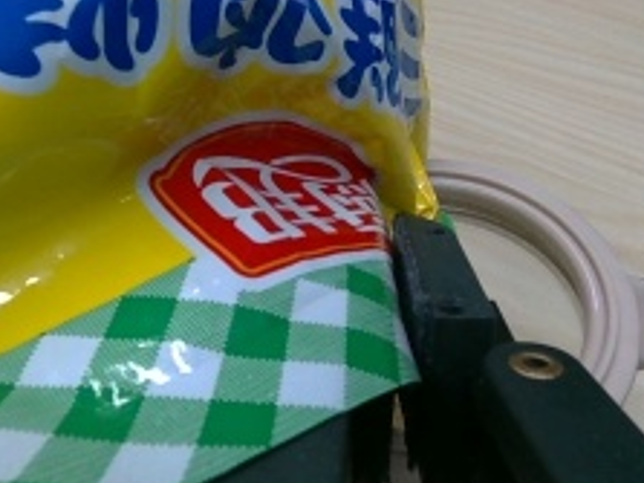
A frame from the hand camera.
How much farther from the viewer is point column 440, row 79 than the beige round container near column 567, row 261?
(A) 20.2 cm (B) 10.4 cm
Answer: (A)
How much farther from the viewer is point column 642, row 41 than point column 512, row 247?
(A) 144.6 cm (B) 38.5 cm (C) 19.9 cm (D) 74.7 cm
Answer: (C)
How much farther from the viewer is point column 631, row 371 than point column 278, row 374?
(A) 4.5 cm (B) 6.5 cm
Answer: (A)
